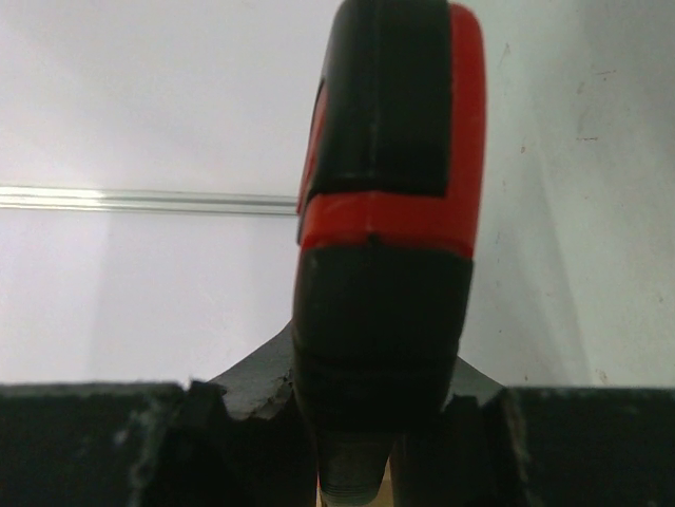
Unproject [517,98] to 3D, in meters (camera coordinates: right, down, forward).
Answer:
(0.109, -0.094, 0.271)

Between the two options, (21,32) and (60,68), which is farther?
(60,68)

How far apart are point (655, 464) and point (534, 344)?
237 mm

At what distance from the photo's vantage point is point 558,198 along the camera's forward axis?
227 millimetres

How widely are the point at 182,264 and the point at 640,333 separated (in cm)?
75.3

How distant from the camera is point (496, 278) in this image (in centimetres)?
29.3

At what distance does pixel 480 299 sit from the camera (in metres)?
0.317

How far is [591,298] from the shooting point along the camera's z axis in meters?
0.201

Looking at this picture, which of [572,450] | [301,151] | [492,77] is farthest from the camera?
[301,151]

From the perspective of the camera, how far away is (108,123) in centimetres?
63.5

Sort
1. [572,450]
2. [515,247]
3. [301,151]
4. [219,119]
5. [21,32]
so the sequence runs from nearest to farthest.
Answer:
1. [572,450]
2. [515,247]
3. [21,32]
4. [219,119]
5. [301,151]

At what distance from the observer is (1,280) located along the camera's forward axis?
2.523 feet

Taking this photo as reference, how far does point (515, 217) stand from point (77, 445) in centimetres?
27.3

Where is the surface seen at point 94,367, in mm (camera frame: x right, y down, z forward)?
(-389, 182, 738)

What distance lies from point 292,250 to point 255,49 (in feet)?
1.323

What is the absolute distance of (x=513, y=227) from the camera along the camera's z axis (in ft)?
0.893

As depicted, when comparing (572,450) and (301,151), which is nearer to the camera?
(572,450)

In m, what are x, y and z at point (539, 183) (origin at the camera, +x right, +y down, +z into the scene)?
(0.111, -0.039, 0.245)

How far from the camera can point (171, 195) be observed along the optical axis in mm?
829

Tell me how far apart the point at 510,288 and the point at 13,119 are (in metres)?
0.681

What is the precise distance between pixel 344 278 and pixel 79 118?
2.303 ft

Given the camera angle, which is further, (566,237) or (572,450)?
(566,237)

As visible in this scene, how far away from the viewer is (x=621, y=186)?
0.183 meters
